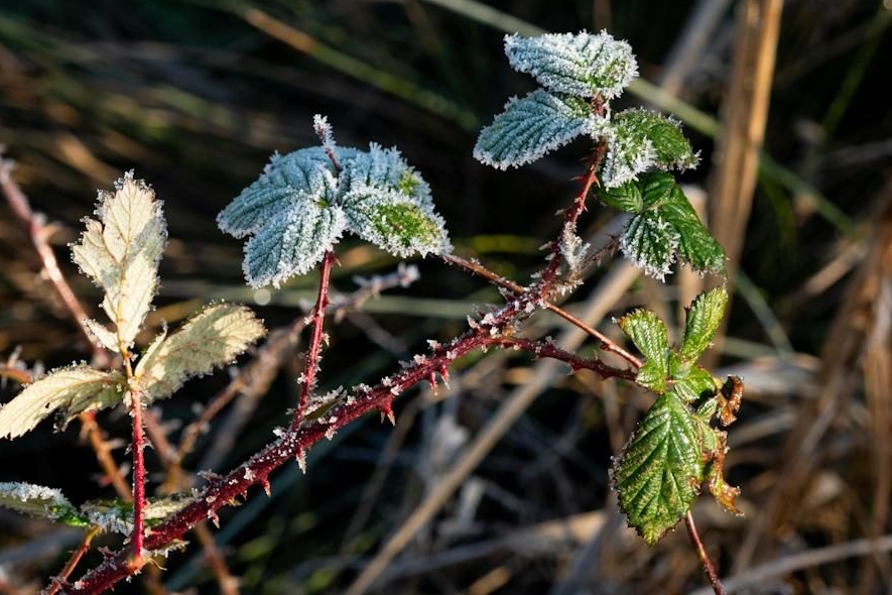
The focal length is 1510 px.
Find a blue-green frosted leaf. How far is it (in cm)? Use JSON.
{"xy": [15, 500], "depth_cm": 42.8}
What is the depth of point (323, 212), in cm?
42.5
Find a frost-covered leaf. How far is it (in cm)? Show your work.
Location: (123, 256)
Edges: (121, 351), (129, 172)
Apparent size = √((129 − 121)² + (351 − 172)²) = 179 px
Physical size ≈ 4.9 cm
Depth = focal length × physical size / apparent size = 1510 × 4.9 / 179 = 41.3 cm
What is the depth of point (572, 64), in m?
0.42
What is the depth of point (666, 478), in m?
0.41
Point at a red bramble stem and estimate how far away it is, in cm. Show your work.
Location: (313, 340)
Edges: (297, 428), (330, 250)
Apparent size = √((330 − 297)² + (428 − 250)²) = 181 px
Physical size ≈ 5.0 cm
Depth = focal length × physical size / apparent size = 1510 × 5.0 / 181 = 41.7 cm
